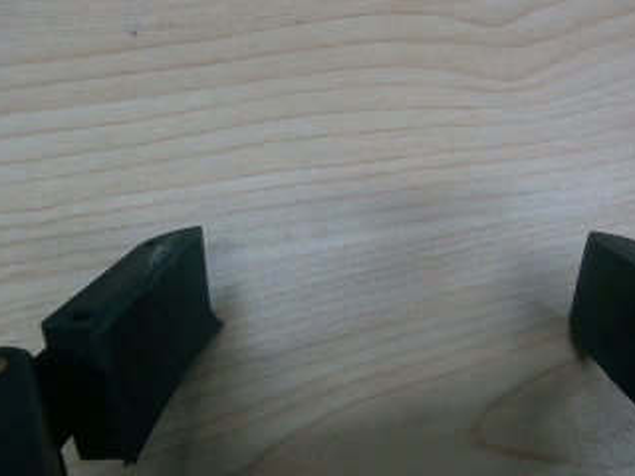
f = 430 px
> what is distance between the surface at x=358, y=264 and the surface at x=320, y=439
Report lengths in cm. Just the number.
4.0
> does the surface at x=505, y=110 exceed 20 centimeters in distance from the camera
No
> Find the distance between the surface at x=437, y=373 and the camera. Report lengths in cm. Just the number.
9.4
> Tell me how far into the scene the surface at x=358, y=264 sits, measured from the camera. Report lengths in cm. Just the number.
10.6
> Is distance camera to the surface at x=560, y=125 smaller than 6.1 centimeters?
No
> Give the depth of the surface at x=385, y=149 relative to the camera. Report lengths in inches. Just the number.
4.8
